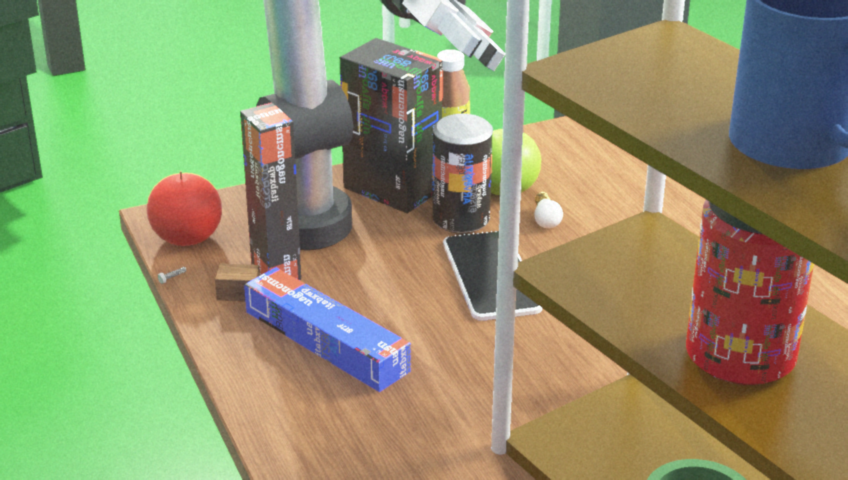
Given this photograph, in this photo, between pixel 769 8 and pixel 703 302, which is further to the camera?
pixel 703 302

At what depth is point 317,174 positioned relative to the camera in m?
1.58

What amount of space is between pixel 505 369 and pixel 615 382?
0.16m

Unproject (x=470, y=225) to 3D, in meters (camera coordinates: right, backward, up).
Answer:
(0.052, -1.632, 0.016)

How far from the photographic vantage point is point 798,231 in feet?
3.03

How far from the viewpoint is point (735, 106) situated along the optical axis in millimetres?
1009

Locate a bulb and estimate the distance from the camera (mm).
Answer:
(547,211), 1630 mm

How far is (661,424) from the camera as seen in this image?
1.34 meters

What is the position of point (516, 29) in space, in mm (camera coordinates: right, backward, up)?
(70, -1097, 159)

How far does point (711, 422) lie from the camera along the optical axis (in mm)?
1059

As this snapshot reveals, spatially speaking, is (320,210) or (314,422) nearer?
(314,422)

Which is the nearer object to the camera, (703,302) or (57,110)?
(703,302)

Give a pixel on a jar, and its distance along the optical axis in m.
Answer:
[745, 302], 1.043 m

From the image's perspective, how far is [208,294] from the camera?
1538 mm

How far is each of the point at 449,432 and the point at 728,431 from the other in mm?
364

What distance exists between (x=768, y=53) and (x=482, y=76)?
2.76 m

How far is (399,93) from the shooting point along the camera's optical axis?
1598 mm

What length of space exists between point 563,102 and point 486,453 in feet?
1.27

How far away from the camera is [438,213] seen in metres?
1.64
